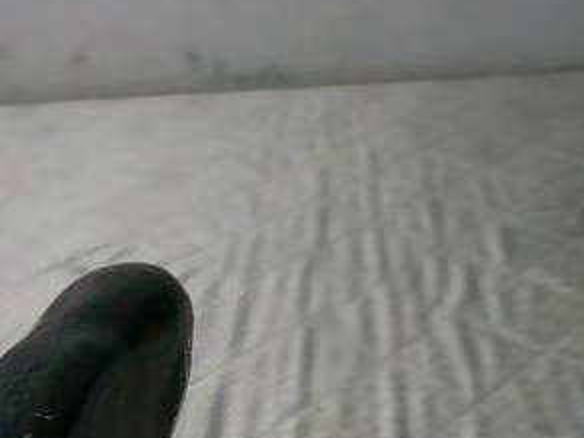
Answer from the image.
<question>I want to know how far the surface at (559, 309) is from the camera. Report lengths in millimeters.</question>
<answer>about 747 millimeters</answer>
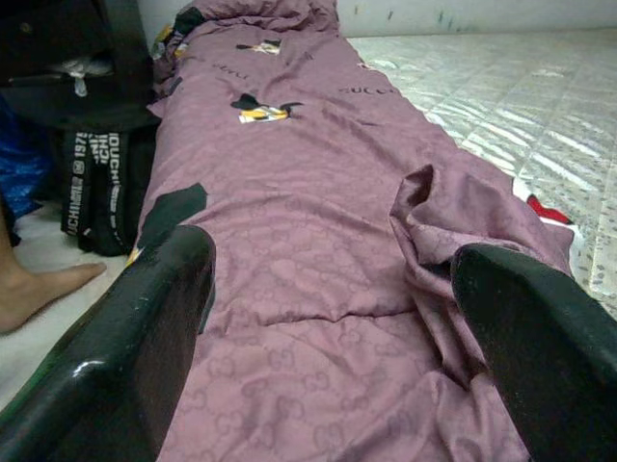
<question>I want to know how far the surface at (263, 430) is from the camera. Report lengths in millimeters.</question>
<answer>about 200 millimeters</answer>
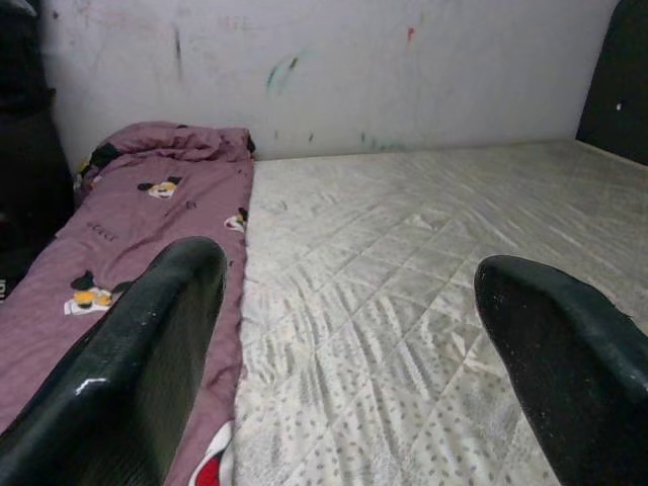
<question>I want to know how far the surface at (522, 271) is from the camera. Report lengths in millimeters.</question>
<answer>about 88 millimeters</answer>
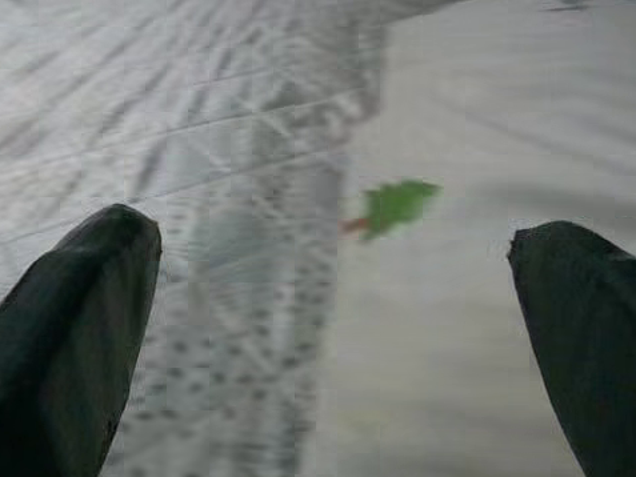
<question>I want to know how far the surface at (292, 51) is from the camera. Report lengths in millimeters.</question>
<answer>about 770 millimeters</answer>
